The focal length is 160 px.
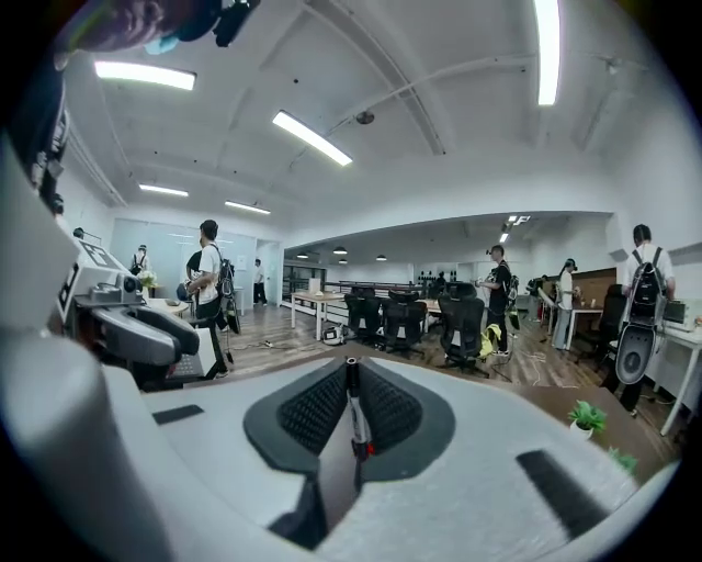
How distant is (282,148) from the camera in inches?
109.34

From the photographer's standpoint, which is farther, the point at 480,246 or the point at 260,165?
the point at 480,246

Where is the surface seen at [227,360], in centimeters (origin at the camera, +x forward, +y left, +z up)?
(176.3, 166.7, -112.4)

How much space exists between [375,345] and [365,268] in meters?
3.305

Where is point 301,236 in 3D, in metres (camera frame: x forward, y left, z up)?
(5.089, 1.644, 1.280)

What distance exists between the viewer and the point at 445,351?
1.621 m

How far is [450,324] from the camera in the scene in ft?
5.369

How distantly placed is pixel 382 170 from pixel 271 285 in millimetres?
5020

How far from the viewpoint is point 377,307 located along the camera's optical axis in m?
2.180

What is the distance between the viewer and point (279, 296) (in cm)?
542.1

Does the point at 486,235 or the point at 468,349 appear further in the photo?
the point at 486,235

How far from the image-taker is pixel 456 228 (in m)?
4.364

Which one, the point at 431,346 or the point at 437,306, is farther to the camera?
the point at 431,346

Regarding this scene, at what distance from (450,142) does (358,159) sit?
1787mm

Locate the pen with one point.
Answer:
[353, 415]

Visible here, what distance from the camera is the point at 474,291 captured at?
136.5 centimetres

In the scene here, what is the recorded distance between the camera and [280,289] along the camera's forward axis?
5.455m

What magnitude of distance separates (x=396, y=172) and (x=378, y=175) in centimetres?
41.9
